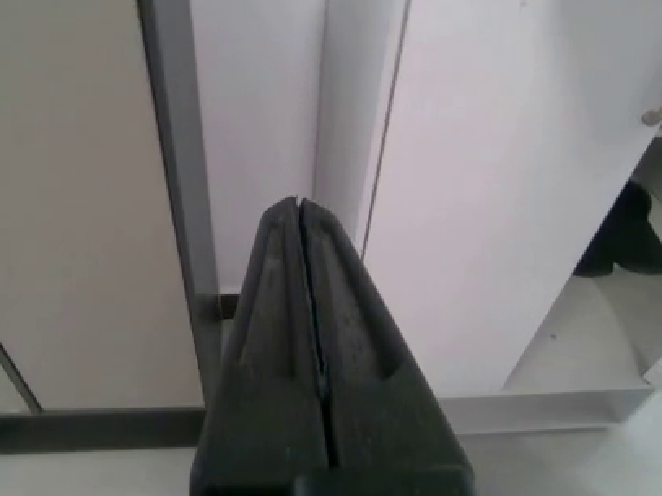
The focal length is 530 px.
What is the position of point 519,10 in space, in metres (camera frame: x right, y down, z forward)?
(0.147, -0.188, 0.440)

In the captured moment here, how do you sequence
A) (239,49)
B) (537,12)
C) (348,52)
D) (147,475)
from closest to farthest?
1. (537,12)
2. (348,52)
3. (239,49)
4. (147,475)

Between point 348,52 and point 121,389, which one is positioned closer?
point 348,52

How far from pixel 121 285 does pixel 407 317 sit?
0.368 m

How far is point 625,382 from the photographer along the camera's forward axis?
0.941 metres

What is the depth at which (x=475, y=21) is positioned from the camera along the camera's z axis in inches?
17.36

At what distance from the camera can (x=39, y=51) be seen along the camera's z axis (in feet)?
1.296

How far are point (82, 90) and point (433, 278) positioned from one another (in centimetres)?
44.9

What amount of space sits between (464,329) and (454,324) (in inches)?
0.86

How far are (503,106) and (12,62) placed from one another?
0.427 metres

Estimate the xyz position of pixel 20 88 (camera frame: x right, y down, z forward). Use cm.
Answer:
(-26.2, -13.5, 41.4)

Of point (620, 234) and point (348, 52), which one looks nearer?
point (348, 52)

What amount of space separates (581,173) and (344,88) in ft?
0.862

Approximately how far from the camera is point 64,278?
582 millimetres

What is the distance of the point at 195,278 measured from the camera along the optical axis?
0.657m

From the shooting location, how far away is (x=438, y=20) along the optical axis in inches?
17.10

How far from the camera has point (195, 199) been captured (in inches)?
27.10

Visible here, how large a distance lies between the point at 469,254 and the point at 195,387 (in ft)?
1.443

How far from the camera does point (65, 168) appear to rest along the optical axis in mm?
476

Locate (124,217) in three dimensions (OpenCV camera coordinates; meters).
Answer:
(-0.217, -0.032, 0.532)

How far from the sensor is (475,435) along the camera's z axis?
101.9 cm

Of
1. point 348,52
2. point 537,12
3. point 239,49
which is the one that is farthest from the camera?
point 239,49

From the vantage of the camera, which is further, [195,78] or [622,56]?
[195,78]
